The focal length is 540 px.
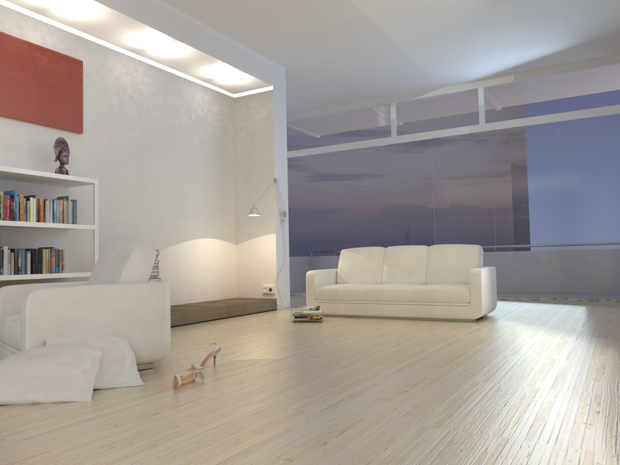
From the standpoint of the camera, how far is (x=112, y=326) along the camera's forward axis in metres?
3.32

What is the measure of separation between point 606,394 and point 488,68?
6.62 metres

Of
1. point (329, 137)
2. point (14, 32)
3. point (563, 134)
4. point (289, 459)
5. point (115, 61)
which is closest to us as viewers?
point (289, 459)

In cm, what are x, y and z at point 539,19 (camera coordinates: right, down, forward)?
(281, -261, 658)

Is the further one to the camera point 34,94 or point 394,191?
point 394,191

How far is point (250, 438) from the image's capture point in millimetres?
2145

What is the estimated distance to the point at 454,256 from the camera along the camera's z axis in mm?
6437

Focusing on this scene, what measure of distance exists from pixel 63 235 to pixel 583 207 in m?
7.11

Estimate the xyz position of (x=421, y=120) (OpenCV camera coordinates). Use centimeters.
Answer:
(320, -320, 1539)

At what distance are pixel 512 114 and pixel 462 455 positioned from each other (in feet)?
51.3

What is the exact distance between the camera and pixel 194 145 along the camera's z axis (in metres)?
7.32

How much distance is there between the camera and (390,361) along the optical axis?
366 cm

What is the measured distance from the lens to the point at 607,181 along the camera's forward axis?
7893 mm

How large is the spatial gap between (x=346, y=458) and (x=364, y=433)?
28cm

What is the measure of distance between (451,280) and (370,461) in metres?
4.73

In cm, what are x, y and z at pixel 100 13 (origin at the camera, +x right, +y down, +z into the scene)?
(-211, -221, 542)

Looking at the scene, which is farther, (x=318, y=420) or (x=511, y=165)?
(x=511, y=165)

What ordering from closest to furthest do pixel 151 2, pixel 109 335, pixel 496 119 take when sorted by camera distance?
pixel 109 335 < pixel 151 2 < pixel 496 119

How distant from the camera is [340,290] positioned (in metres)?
6.49

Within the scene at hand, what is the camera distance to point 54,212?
503 centimetres

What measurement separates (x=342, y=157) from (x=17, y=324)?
39.0 feet

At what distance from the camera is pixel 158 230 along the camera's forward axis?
22.0ft

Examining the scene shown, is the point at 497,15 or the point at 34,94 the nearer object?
the point at 34,94
